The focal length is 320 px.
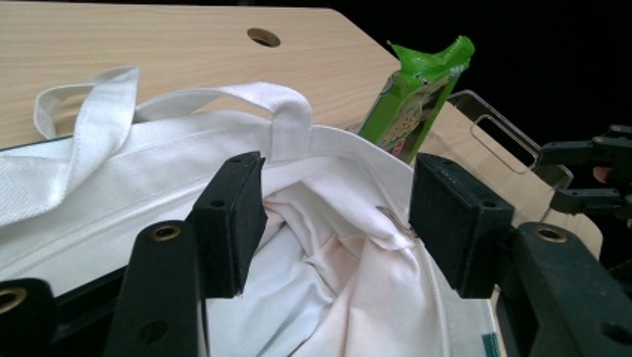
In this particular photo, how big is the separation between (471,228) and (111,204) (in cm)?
15.9

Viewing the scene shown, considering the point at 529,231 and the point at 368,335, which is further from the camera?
the point at 368,335

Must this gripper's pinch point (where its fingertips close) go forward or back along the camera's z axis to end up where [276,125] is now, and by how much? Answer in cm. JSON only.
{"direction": "forward", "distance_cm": 7.8}

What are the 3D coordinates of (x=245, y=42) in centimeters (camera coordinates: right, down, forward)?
(-9.6, -18.4, 43.6)

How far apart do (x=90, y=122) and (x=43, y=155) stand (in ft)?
0.080

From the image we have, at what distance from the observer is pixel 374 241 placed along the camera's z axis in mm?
209

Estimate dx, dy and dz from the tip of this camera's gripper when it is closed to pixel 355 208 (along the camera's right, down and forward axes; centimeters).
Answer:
(1.6, 1.8, 10.3)

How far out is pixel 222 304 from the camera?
193mm

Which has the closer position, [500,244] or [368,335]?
[500,244]

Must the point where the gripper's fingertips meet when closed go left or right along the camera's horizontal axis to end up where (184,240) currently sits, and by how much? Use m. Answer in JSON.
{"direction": "left", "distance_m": 0.038}

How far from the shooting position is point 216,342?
17.4 centimetres

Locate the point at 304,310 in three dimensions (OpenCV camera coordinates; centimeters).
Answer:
(-0.7, 8.6, 21.2)

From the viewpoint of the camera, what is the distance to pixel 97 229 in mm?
154

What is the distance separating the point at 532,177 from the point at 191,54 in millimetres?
451

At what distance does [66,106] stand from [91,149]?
16.6 cm

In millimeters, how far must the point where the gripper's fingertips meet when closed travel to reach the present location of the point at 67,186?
106

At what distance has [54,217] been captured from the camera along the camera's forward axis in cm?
13.9

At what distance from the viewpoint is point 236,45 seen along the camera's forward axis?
1.390 feet

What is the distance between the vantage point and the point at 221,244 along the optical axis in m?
0.076

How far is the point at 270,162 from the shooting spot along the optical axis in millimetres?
208

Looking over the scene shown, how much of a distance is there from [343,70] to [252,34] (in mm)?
145

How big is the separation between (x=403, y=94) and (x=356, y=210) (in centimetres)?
8.5

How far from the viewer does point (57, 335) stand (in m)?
0.060

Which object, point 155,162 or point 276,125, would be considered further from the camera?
point 276,125

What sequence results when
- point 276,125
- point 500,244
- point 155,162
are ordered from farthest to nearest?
1. point 276,125
2. point 155,162
3. point 500,244

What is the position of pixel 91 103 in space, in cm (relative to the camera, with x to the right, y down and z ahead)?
(-12.0, -4.0, 17.2)

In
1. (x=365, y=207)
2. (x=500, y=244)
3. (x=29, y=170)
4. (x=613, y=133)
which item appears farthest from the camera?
(x=613, y=133)
